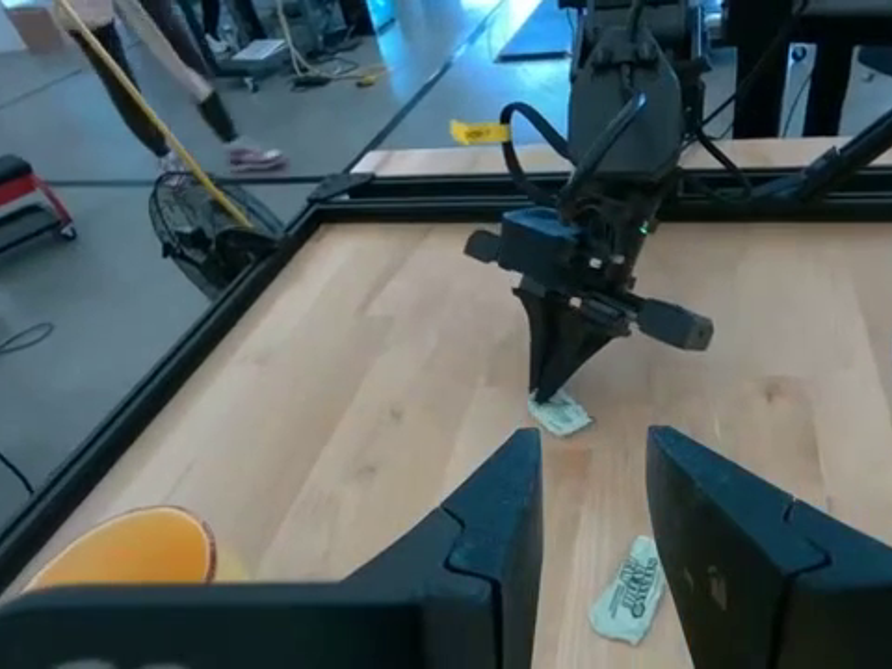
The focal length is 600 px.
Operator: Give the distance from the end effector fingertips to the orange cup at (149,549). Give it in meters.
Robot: Approximately 0.26m.
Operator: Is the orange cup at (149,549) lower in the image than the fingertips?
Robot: Yes.
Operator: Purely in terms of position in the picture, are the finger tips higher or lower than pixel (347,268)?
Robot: Lower.
